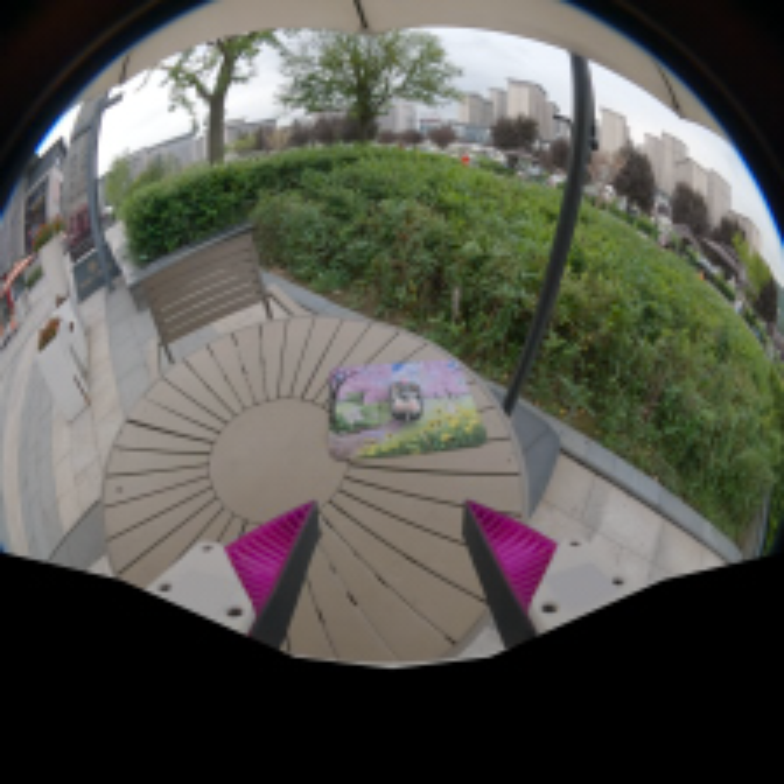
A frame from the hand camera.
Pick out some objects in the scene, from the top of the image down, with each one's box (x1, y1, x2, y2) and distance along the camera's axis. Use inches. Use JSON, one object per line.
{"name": "brown slatted chair", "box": [140, 228, 273, 364], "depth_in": 39.0}
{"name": "colorful floral placemat", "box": [329, 360, 486, 462], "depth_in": 22.4}

